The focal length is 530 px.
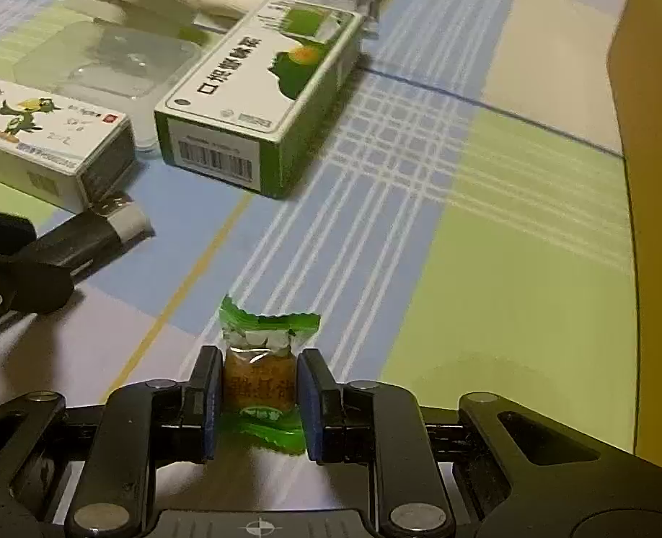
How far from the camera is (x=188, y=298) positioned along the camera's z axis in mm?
186

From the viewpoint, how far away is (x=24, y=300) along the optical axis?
0.157 metres

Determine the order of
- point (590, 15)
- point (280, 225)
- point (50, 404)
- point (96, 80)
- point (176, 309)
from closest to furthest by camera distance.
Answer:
point (50, 404) → point (176, 309) → point (280, 225) → point (96, 80) → point (590, 15)

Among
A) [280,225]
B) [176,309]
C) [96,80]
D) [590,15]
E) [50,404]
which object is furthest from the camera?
[590,15]

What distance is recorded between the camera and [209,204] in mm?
212

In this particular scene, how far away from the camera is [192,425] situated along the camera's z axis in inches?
3.51

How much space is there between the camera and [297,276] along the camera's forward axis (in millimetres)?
196

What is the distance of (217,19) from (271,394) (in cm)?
24.5

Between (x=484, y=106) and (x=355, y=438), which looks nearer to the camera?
(x=355, y=438)

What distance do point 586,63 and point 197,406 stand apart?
0.314m

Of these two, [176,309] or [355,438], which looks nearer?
[355,438]

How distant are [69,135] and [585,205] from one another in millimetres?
226

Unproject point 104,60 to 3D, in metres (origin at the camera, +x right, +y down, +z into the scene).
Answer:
(-0.123, -0.115, 0.263)

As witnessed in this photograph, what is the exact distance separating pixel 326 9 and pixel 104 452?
24.8cm

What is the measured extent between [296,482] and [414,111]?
18.0 cm

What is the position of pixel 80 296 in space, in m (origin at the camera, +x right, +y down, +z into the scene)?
(-0.091, 0.011, 0.182)

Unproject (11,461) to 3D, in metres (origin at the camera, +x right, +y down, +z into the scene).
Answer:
(-0.043, 0.028, 0.062)

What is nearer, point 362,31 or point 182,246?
point 182,246

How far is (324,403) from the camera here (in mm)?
101

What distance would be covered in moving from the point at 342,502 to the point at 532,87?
0.235 meters

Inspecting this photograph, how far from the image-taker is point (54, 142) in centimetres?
19.0

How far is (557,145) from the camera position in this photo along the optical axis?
250 mm

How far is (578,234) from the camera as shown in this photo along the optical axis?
0.718 feet
